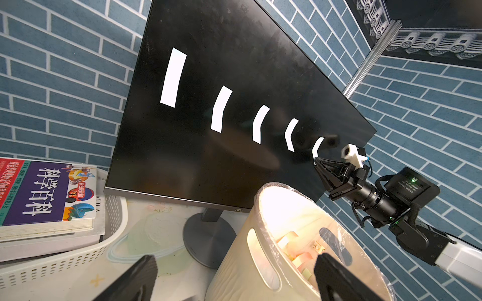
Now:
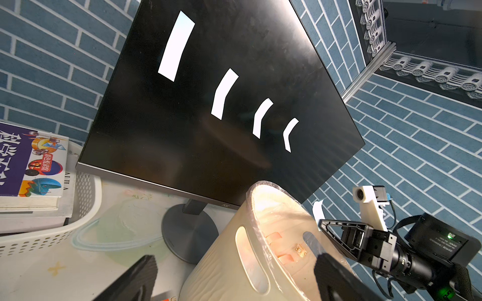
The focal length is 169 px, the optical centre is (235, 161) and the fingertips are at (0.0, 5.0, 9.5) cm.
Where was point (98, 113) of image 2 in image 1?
[117, 141]
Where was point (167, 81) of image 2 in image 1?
[169, 108]
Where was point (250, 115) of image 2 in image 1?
[249, 123]
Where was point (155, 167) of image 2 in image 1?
[172, 181]
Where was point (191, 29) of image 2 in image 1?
[184, 60]
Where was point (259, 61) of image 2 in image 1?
[249, 73]
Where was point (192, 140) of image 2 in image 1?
[201, 153]
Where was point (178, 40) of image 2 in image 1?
[174, 72]
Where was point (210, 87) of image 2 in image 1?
[208, 105]
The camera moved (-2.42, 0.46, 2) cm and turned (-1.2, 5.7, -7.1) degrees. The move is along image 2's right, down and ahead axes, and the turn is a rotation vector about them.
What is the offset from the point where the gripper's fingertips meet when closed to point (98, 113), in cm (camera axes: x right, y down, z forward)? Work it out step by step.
Match in image 1: (117, 141)
Lens distortion: small
Without the rotation = (117, 141) rotated by (1.2, -5.7, 7.1) degrees = (94, 119)
Shift in y = 119 - 113 = 6 px, too small to triangulate
Depth by eye: about 23.3 cm
Right of the camera: about -19.0 cm
Down from the camera: about -6.3 cm
Offset = (right, down, depth) - fingertips = (-19.0, -6.3, 23.3) - (0.0, 5.0, 9.5) = (-19.0, -11.3, 13.8) cm
Is that point where the fingertips would close? no
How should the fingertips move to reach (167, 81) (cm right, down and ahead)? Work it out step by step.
Match in image 1: (169, 108)
Lens distortion: small
Without the rotation = (169, 108) rotated by (1.2, -5.7, 7.1) degrees = (156, 92)
Shift in x = 156 - 167 = -11 px
Pixels from centre = 156 - 235 = -79 px
Depth = (focal length * move right - pixels from centre * move ahead) / shift = (169 * (-2.42) - (-79) * 2) / (-11) = (-408.98 - (-158)) / (-11) = -250.98 / (-11) = 22.8 cm
Right of the camera: about -9.2 cm
Down from the camera: about -10.1 cm
Offset = (right, down, depth) - fingertips = (-9.2, -10.1, 22.8) - (0.0, 5.0, 9.5) = (-9.2, -15.1, 13.3) cm
Is that point where the fingertips would close? no
